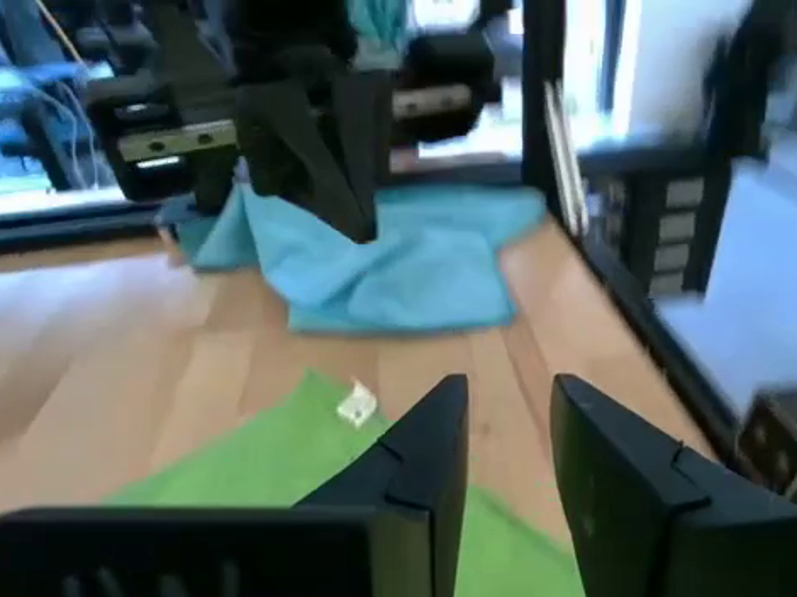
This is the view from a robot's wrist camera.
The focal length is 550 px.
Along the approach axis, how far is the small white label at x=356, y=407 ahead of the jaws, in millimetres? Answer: 221
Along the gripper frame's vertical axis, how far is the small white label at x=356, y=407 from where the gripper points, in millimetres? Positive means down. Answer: 128
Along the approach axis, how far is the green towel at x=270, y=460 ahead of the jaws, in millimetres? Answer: 184
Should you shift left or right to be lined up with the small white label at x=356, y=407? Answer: left
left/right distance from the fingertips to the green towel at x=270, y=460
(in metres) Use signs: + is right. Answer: -0.124
